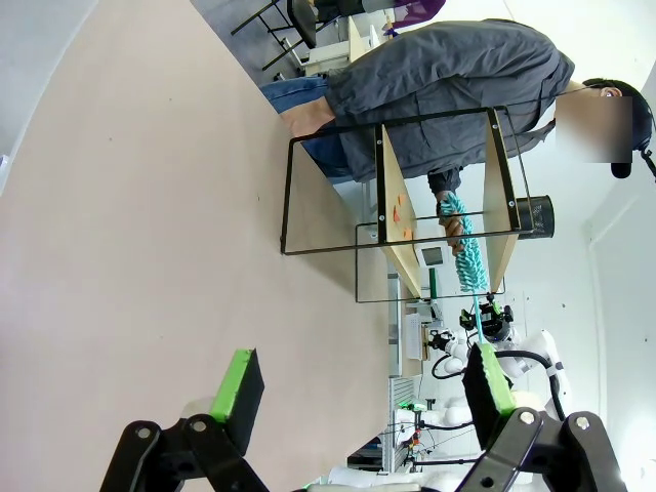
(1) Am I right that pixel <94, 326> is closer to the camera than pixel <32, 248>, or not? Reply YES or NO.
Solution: NO
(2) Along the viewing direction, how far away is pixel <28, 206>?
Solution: 190 millimeters from the camera.
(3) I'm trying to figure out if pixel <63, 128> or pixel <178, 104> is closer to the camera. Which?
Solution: Pixel <63, 128> is nearer.
